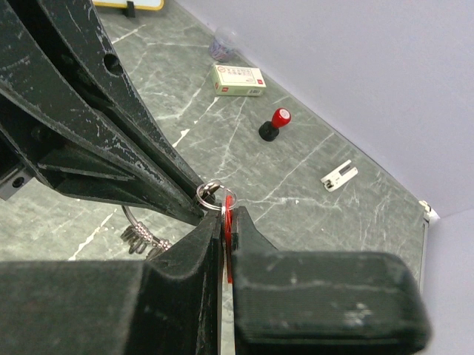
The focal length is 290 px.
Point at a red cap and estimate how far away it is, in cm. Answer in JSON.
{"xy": [282, 116], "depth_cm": 57.5}
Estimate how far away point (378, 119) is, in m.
0.695
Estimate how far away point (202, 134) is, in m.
0.566
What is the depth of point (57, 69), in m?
0.112
